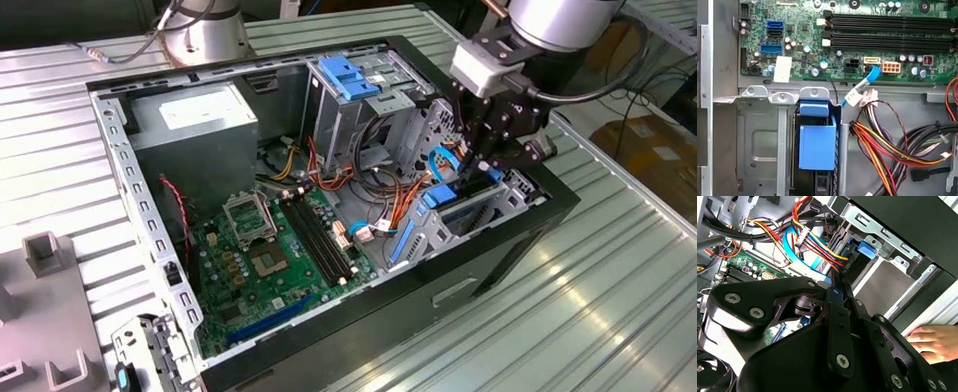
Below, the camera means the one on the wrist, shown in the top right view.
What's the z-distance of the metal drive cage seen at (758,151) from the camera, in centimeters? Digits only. 31.6
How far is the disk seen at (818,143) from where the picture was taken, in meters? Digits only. 0.163
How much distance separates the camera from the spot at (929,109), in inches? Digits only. 12.8
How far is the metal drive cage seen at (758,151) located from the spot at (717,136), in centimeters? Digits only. 8.5
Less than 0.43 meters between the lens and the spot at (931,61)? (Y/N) Y
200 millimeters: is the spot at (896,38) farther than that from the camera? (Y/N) Y
